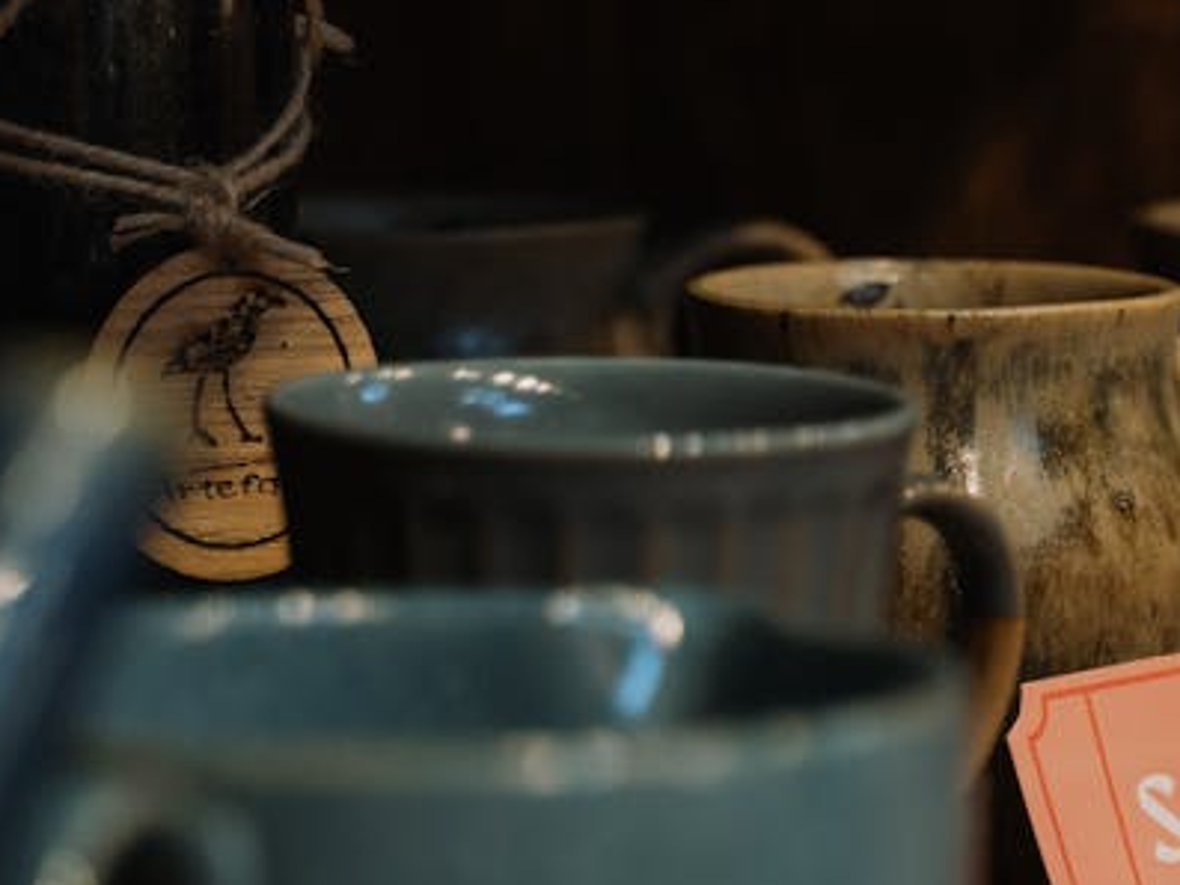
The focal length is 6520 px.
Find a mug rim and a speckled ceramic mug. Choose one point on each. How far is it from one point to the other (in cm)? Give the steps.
Mug rim: pixel (521, 746), depth ≈ 65.7 cm
Speckled ceramic mug: pixel (1080, 429), depth ≈ 94.1 cm
Gap across the image ≈ 7.8 cm
Depth gap = 94.1 - 65.7 = 28.4 cm
Distance = √(gap across the image² + depth gap²) = √(7.8² + 28.4²) = 29.5 cm
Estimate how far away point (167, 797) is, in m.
0.65
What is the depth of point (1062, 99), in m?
1.24
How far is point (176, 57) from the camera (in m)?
0.95
